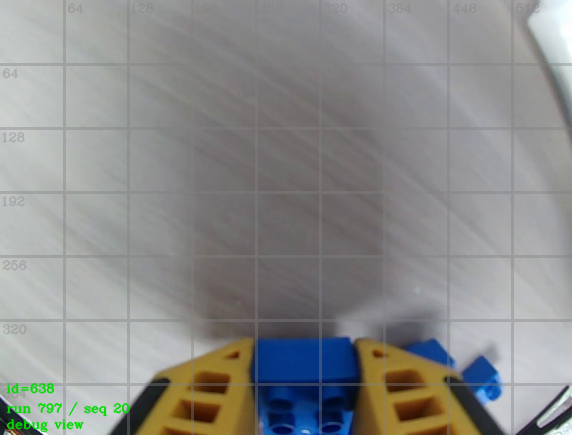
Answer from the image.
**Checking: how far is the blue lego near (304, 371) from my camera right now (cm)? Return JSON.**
{"answer_cm": 7.3}

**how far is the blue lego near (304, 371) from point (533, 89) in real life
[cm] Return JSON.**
{"answer_cm": 14.8}

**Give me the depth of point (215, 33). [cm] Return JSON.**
{"answer_cm": 7.1}

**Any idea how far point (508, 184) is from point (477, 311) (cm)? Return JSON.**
{"answer_cm": 6.2}

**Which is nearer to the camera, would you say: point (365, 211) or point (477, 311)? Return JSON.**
{"answer": "point (365, 211)"}

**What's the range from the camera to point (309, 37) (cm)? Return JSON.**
{"answer_cm": 7.6}

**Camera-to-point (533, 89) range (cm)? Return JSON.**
{"answer_cm": 9.5}

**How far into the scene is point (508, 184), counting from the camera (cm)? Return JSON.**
{"answer_cm": 10.3}

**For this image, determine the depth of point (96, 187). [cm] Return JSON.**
{"answer_cm": 7.5}

